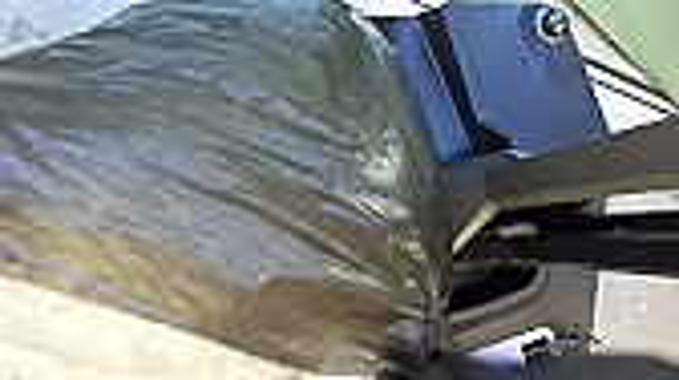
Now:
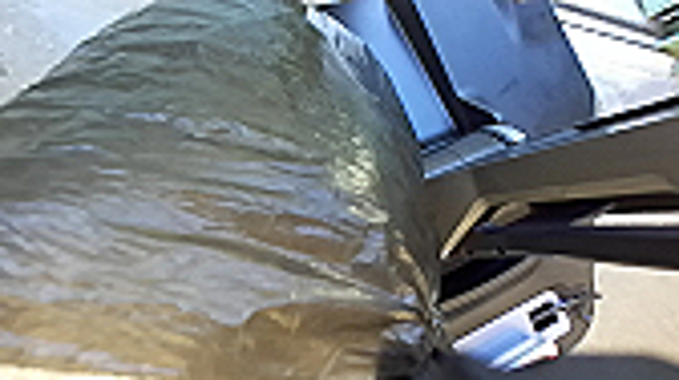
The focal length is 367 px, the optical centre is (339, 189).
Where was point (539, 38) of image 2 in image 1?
[563, 80]
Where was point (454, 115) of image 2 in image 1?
[472, 137]
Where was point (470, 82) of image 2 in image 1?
[491, 110]
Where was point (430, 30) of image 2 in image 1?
[458, 53]
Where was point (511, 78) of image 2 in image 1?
[531, 113]
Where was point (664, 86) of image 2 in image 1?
out of view
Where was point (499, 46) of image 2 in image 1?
[523, 81]
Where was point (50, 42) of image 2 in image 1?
[97, 17]
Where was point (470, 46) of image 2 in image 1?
[496, 76]
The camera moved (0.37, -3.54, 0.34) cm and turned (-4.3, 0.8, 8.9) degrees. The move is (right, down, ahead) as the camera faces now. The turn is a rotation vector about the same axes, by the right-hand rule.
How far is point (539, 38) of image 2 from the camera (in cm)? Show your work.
Same point in image 1: (563, 80)
Lens distortion: small
With the camera's turn undone = (563, 80) rotated by (4.3, -0.8, -8.9) degrees = (540, 16)
Parallax in y = 16 - 38 = -22 px
Pixels from centre = 16 - 189 = -173 px
Depth = (focal length * move down - pixels from centre * move ahead) / parallax = (367 * (-3.54) - (-173) * 0.34) / (-22) = (-1299.18 - (-58.82)) / (-22) = -1240.36 / (-22) = 56.4 cm
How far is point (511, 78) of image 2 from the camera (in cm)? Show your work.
Same point in image 1: (531, 113)
Lens distortion: small
With the camera's turn undone = (531, 113) rotated by (4.3, -0.8, -8.9) degrees = (512, 55)
Parallax in y = 55 - 78 = -23 px
Pixels from centre = 55 - 189 = -134 px
Depth = (focal length * move down - pixels from centre * move ahead) / parallax = (367 * (-3.54) - (-134) * 0.34) / (-23) = (-1299.18 - (-45.56)) / (-23) = -1253.62 / (-23) = 54.5 cm
